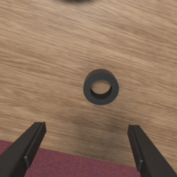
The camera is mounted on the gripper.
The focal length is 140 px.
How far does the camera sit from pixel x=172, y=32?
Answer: ~0.187 metres
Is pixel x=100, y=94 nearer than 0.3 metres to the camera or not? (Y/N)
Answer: Y
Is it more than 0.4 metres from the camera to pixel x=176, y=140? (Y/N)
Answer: N
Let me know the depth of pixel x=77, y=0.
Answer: ~0.177 metres
